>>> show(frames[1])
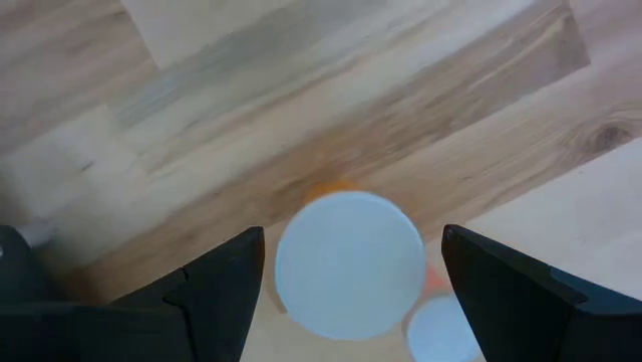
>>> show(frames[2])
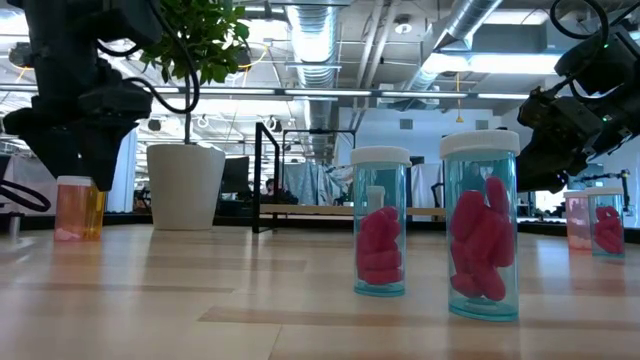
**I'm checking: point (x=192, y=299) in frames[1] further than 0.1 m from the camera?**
No

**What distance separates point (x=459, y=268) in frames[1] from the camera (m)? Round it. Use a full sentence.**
Judging by eye, point (x=459, y=268) in frames[1] is 0.10 m from the camera.

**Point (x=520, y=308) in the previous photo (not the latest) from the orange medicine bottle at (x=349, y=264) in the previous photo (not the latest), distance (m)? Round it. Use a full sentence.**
Point (x=520, y=308) in the previous photo (not the latest) and the orange medicine bottle at (x=349, y=264) in the previous photo (not the latest) are 0.04 m apart.

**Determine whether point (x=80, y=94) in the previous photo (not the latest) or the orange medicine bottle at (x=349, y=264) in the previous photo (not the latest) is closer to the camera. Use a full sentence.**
Between point (x=80, y=94) in the previous photo (not the latest) and the orange medicine bottle at (x=349, y=264) in the previous photo (not the latest), the one closer to the camera is the orange medicine bottle at (x=349, y=264) in the previous photo (not the latest).

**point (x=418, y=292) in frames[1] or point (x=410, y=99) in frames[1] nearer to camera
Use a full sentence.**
Between point (x=418, y=292) in frames[1] and point (x=410, y=99) in frames[1], the one closer to the camera is point (x=418, y=292) in frames[1].

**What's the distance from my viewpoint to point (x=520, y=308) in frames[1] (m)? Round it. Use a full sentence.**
Point (x=520, y=308) in frames[1] lies at roughly 0.07 m from the camera.

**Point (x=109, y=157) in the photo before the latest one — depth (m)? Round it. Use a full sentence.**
In camera coordinates, point (x=109, y=157) in the photo before the latest one has a depth of 0.15 m.

